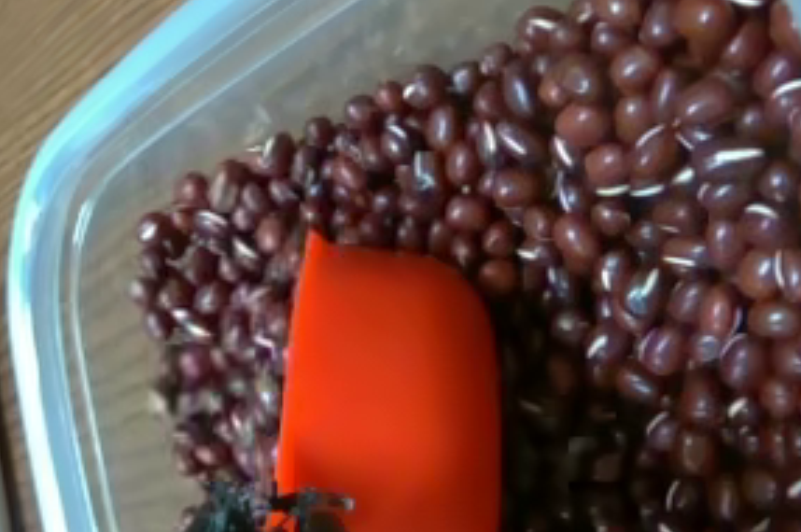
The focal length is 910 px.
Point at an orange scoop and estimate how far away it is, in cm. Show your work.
Position in the image: (390, 404)
Edge pixels: (282, 433), (499, 456)
Apparent span = √((499 - 282)² + (456 - 433)²) = 218 px
Physical span ≈ 3.1 cm
Distance = focal length · physical span / apparent span = 910 · 3.1 / 218 = 12.9 cm
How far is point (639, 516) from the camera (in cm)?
13.4
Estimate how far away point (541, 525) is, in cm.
14.3
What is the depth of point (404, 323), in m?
0.128
